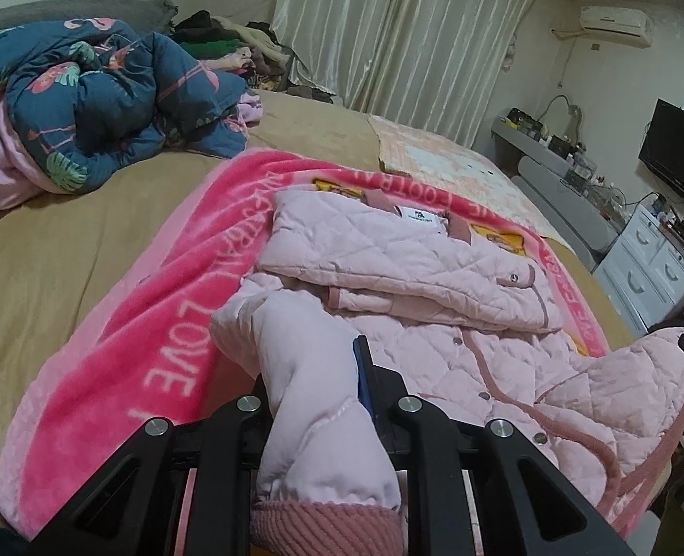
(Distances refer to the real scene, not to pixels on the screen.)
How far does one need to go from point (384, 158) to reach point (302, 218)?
25.57 inches

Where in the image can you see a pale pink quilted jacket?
(426, 276)

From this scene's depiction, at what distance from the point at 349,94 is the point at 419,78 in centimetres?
66.3

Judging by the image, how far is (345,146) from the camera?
3.109 feet

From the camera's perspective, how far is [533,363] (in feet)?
1.197

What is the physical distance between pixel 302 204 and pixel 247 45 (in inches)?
79.00

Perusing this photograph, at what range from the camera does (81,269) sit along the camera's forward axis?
32.1cm

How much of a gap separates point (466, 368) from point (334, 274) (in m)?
0.196

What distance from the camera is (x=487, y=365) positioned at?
344 mm

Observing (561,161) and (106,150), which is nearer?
(106,150)

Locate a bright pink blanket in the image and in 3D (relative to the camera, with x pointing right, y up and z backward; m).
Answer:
(142, 315), at (-0.219, -0.042, -0.279)

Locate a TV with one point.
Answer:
(681,153)

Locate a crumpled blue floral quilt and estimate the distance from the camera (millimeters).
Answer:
(98,99), 401 millimeters

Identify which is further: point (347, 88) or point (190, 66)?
point (347, 88)

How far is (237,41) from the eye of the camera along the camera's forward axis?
151.4cm

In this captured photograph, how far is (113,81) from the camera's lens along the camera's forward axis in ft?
1.394

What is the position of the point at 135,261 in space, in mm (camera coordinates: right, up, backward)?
(-304, 23, -370)

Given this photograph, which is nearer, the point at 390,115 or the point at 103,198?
the point at 103,198

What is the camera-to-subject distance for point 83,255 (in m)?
0.342

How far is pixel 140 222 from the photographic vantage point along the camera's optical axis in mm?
435

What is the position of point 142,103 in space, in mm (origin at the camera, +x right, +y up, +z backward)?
(-456, 405, -499)
